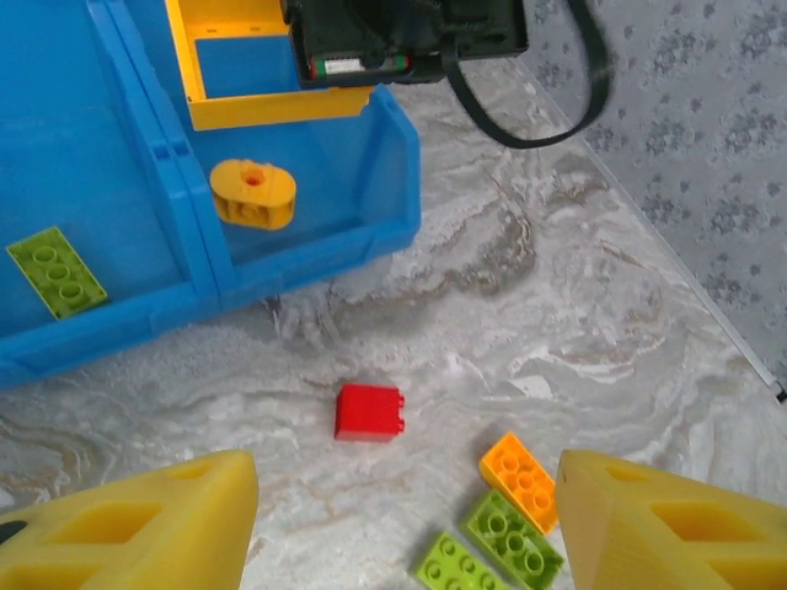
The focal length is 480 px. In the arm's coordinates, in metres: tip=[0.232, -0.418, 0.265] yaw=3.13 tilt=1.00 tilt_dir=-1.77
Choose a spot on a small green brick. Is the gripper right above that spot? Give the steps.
Small green brick: at (507, 537)
Where the gripper would land: (295, 542)
Offset right in the image ~ 0.131 m
Offset up in the image ~ 0.004 m
Image right, in the arm's axes = (cos(yaw), sin(yaw)) = (cos(3.13), sin(3.13)) = (-1.000, 0.012)
Image up, in the arm's axes = (-sin(yaw), cos(yaw)) = (-0.012, -1.000)
Move = offset right * image right + offset up * image up = 0.131 * (-1.000, 0.012) + 0.004 * (-0.012, -1.000) = (-0.131, -0.002) m
Target = tip + move = (0.232, -0.418) + (-0.131, -0.002) = (0.101, -0.420) m
Length of the move = sqrt((-0.131)**2 + (-0.002)**2) = 0.131 m
Lined up (within 0.02 m)? 0.131 >= 0.02, so no
